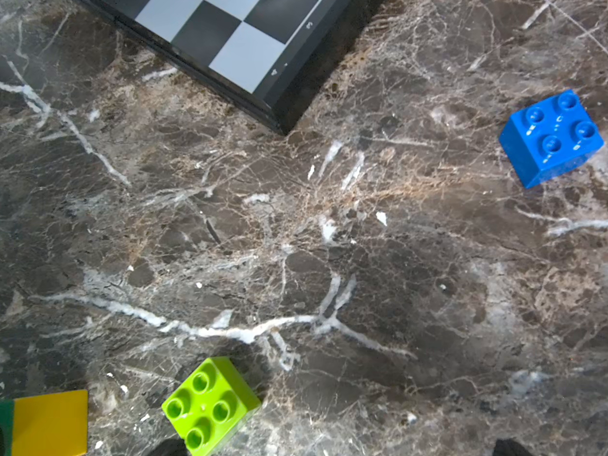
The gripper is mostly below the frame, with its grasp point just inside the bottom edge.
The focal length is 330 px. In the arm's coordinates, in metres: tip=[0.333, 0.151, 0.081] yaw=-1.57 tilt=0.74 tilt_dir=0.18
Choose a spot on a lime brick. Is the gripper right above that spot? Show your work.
Lime brick: at (211, 409)
Spot straight below the gripper: (361, 414)
Offset right in the image ≈ -0.068 m
Offset up in the image ≈ 0.003 m
Image right, in the arm's axes = (cos(yaw), sin(yaw)) = (cos(-1.57), sin(-1.57)) = (0.001, -1.000)
Image up, in the arm's axes = (-sin(yaw), cos(yaw)) = (1.000, 0.001)
Move = offset right × image right + offset up × image up = -0.068 × (0.001, -1.000) + 0.003 × (1.000, 0.001) = (0.003, 0.068) m
Goal = tip + move = (0.333, 0.151) + (0.003, 0.068) = (0.336, 0.219) m
Length of the move = √(0.003² + 0.068²) = 0.068 m
Lined up (within 0.02 m)? 0.068 ≥ 0.02, so no
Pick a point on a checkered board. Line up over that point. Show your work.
Checkered board: at (203, 12)
Spot straight below the gripper: (361, 414)
Offset right in the image ≈ -0.087 m
Offset up in the image ≈ 0.208 m
Image right, in the arm's axes = (cos(yaw), sin(yaw)) = (cos(-1.57), sin(-1.57)) = (0.001, -1.000)
Image up, in the arm's axes = (-sin(yaw), cos(yaw)) = (1.000, 0.001)
Move = offset right × image right + offset up × image up = -0.087 × (0.001, -1.000) + 0.208 × (1.000, 0.001) = (0.208, 0.087) m
Goal = tip + move = (0.333, 0.151) + (0.208, 0.087) = (0.541, 0.238) m
Length of the move = √(0.208² + 0.087²) = 0.225 m
Lined up before moving (within 0.02 m)? 0.225 ≥ 0.02, so no
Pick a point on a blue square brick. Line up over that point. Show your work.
Blue square brick: at (550, 139)
Spot straight below the gripper: (361, 414)
Offset right in the image ≈ 0.095 m
Offset up in the image ≈ 0.121 m
Image right, in the arm's axes = (cos(yaw), sin(yaw)) = (cos(-1.57), sin(-1.57)) = (0.001, -1.000)
Image up, in the arm's axes = (-sin(yaw), cos(yaw)) = (1.000, 0.001)
Move = offset right × image right + offset up × image up = 0.095 × (0.001, -1.000) + 0.121 × (1.000, 0.001) = (0.121, -0.095) m
Goal = tip + move = (0.333, 0.151) + (0.121, -0.095) = (0.454, 0.056) m
Length of the move = √(0.121² + (-0.095)²) = 0.154 m
Lined up before moving (within 0.02 m)? 0.154 ≥ 0.02, so no
